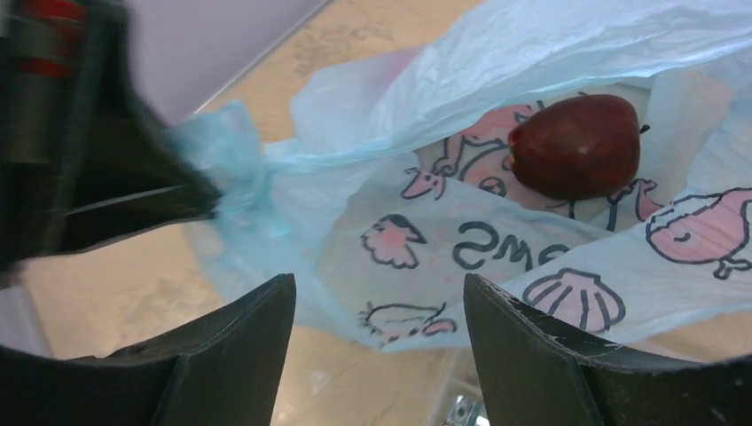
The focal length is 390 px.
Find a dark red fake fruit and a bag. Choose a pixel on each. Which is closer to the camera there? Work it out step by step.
Dark red fake fruit: at (575, 142), depth ≈ 25.9 cm
Bag: at (364, 208), depth ≈ 30.1 cm
Comparison: 25.9 < 30.1
Closer to the camera: dark red fake fruit
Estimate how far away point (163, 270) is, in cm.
37.3
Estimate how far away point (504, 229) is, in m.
0.274
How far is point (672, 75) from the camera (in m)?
0.329
